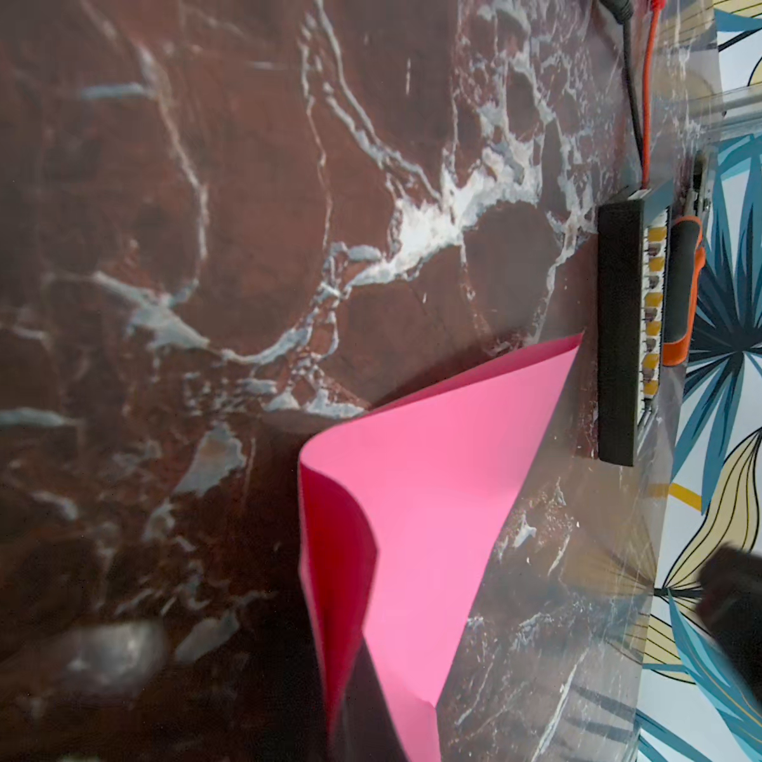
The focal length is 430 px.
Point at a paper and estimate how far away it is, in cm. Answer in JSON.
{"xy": [416, 533], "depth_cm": 12.2}
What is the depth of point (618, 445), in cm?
25.4
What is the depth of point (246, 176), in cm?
7.6
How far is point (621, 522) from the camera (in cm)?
33.3
